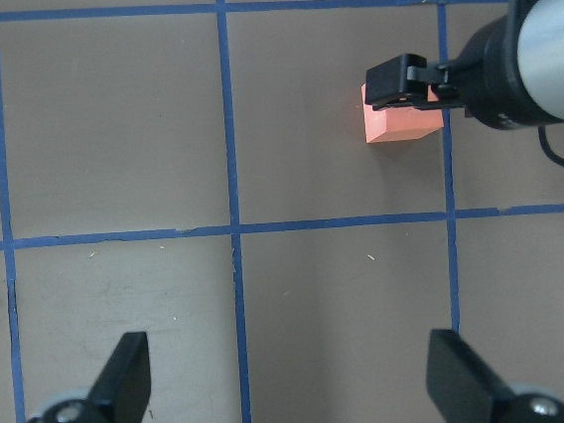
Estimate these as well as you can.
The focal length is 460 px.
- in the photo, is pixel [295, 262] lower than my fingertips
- No.
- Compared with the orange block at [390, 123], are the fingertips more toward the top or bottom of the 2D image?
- The fingertips are closer to the bottom edge than the orange block at [390, 123].
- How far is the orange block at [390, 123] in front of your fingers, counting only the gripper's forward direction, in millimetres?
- Around 316 mm to go.
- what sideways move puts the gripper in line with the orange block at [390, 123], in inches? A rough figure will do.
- Just about 4 in to the right.
